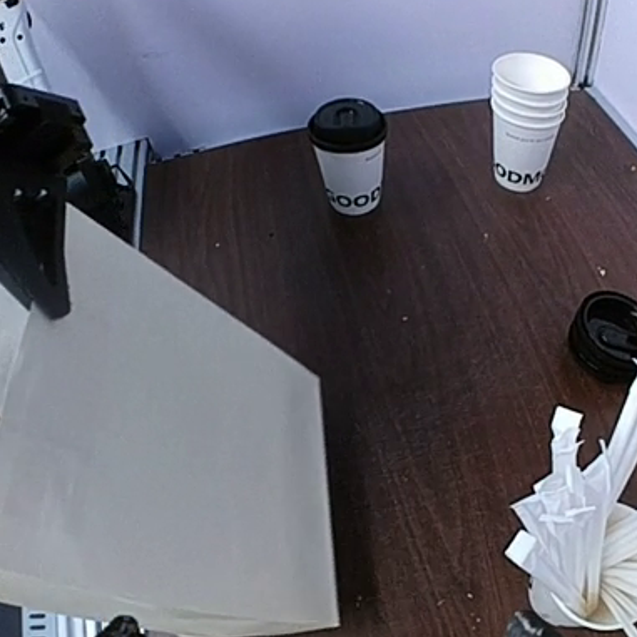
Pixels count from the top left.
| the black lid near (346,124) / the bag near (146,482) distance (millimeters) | 438 |
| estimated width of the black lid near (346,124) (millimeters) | 82 |
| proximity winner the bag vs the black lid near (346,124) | bag |
